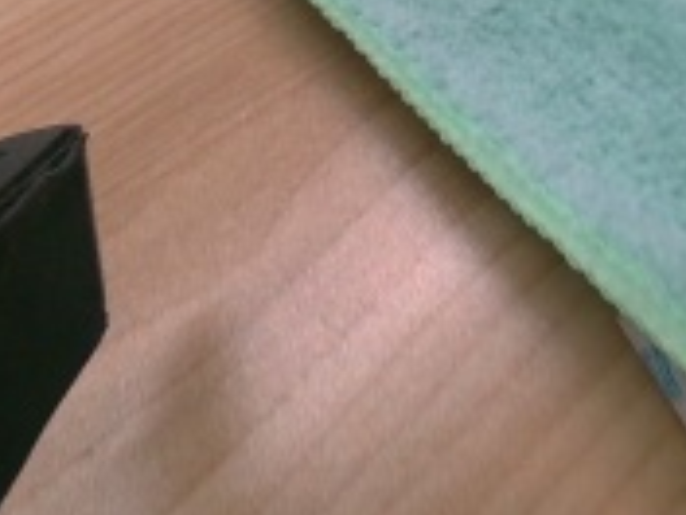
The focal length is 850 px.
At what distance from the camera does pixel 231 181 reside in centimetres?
13.4

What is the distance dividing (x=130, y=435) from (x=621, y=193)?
0.247 ft

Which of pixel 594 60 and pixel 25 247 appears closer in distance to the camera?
pixel 25 247

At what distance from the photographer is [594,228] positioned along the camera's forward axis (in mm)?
109

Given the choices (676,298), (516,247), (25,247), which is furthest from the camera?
(516,247)

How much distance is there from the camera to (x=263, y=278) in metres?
0.128

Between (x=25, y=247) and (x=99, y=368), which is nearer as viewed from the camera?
(x=25, y=247)

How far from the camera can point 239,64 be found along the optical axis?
14.1 cm

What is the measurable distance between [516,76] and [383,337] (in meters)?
0.043

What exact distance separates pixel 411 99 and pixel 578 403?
0.165 feet

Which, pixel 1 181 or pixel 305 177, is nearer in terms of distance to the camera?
pixel 1 181

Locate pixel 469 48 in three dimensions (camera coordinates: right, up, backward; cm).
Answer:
(1.9, 3.2, -12.6)

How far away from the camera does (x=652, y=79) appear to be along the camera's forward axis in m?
0.120

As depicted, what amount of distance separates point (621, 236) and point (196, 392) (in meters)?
0.062

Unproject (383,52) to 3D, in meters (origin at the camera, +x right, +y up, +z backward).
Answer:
(0.006, 0.032, -0.129)

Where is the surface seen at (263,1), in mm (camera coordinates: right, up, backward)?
(-14, 44, -144)

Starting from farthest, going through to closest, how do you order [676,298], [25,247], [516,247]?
1. [516,247]
2. [676,298]
3. [25,247]

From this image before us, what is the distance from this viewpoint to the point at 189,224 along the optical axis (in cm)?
13.2

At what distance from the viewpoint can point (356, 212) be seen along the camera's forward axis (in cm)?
13.0

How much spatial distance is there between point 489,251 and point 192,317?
0.045 metres

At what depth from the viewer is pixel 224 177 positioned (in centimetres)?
13.4

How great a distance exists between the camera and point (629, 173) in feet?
0.374

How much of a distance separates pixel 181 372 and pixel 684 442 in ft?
0.232
